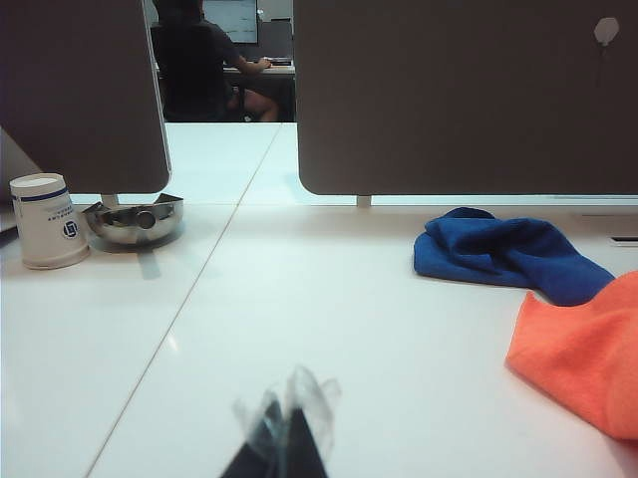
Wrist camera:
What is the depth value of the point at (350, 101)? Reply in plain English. It's about 63.8 centimetres away.
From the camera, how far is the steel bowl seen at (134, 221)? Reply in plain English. 55.7 centimetres from the camera.
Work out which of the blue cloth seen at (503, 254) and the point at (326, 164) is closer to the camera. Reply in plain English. The blue cloth seen at (503, 254).
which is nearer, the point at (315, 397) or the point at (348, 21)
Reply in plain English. The point at (315, 397).
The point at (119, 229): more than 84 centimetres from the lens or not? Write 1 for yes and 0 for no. 0
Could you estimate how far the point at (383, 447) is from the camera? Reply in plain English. Roughly 29.8 centimetres.
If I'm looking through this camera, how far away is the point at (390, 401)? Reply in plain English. It's 33.5 centimetres away.
